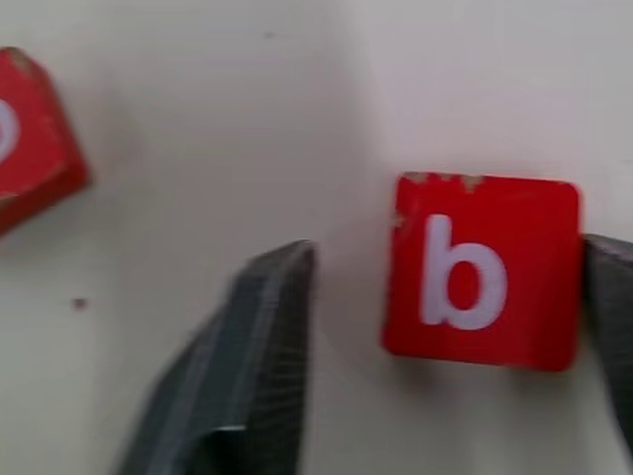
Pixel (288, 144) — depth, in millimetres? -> I'd estimate 115 mm.
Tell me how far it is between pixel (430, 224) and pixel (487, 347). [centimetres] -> Estimated: 2.2 cm.
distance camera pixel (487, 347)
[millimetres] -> I'd estimate 92 mm.
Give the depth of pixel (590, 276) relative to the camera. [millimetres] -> About 93 mm.
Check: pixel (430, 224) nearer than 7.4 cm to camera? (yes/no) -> no
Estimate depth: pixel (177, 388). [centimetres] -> It's about 6.8 cm away.
